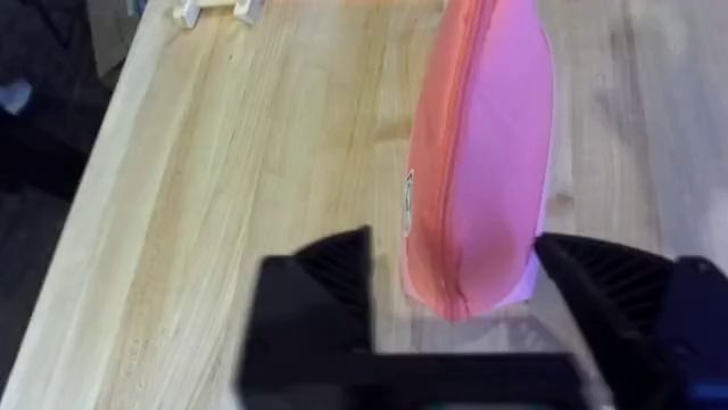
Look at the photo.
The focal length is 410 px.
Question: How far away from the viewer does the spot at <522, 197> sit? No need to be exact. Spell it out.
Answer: Two hundred thirty millimetres

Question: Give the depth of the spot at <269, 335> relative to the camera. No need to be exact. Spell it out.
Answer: One hundred sixteen millimetres

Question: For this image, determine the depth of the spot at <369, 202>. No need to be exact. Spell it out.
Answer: Three hundred one millimetres

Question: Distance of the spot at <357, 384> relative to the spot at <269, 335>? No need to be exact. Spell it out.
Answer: Thirty-two millimetres

